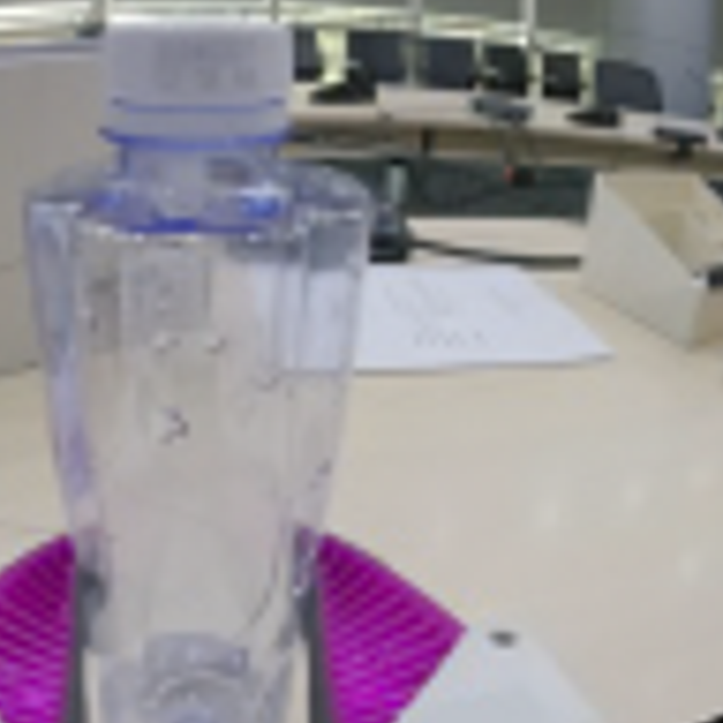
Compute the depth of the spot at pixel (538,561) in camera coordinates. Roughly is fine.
13 in
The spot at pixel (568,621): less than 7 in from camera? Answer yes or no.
no
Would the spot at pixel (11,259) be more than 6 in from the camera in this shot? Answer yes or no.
yes
